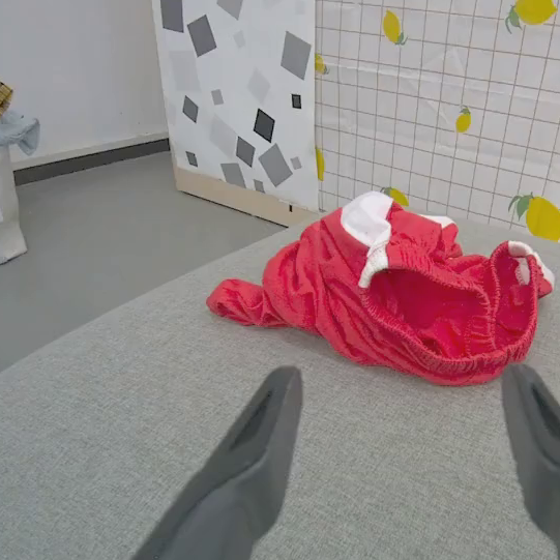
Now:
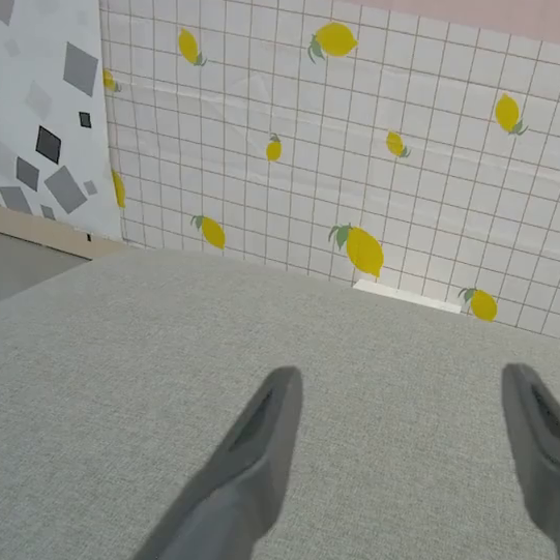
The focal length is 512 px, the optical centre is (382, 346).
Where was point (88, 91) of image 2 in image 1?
[300, 75]
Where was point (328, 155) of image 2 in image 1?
[516, 125]
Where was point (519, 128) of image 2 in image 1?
out of view
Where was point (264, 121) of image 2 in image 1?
[456, 94]
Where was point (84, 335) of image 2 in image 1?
hidden
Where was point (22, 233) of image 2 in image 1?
[236, 204]
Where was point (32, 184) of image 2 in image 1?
[248, 161]
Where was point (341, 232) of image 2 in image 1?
[522, 202]
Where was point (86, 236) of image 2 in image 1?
[288, 207]
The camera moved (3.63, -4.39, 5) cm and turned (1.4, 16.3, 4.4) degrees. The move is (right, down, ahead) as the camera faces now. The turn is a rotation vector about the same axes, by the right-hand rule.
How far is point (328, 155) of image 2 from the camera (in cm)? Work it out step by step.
Same point in image 1: (516, 125)
Lens distortion: small
With the camera's turn undone = (516, 125) rotated by (-1.4, -16.3, -4.4) degrees = (351, 142)
Disparity in x = 351 - 328 = 23 px
Pixels from centre = 351 - 382 = -31 px
Depth = (focal length * move right - pixels from centre * move ahead) / disparity = (512 * 3.63 - (-31) * 5) / 23 = (1858.56 - (-155)) / 23 = 2013.56 / 23 = 87.5 cm
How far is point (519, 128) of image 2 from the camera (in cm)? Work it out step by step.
Same point in image 1: out of view, so can't triangulate
Depth: about 77.6 cm
